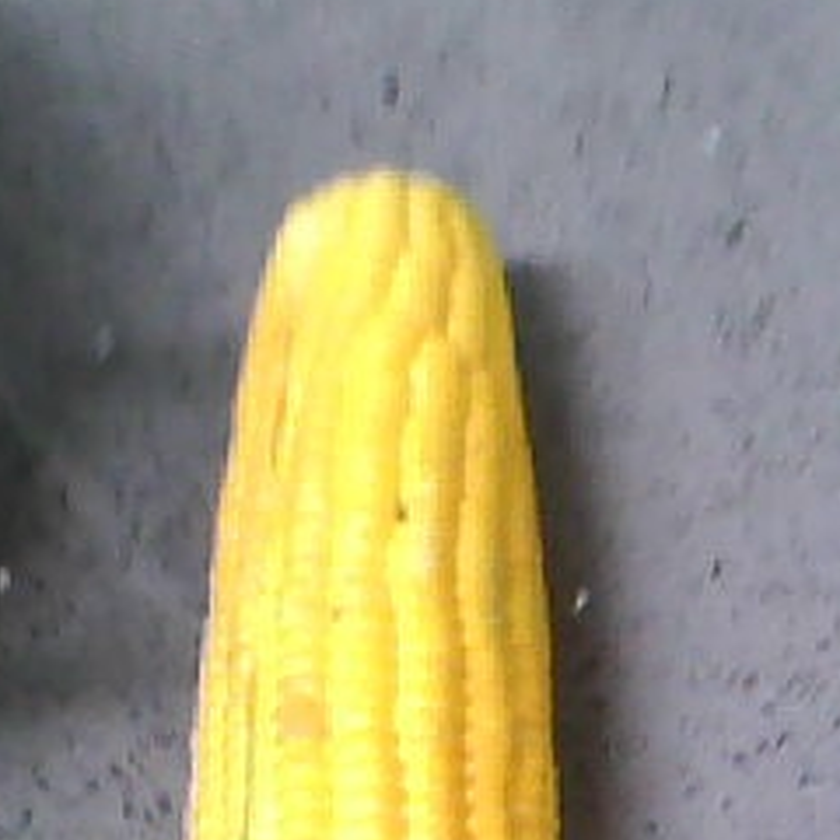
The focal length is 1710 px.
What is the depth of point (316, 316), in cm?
26.1
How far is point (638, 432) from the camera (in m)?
0.298
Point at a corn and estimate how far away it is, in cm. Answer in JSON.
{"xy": [372, 806], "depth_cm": 21.9}
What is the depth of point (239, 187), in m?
0.336
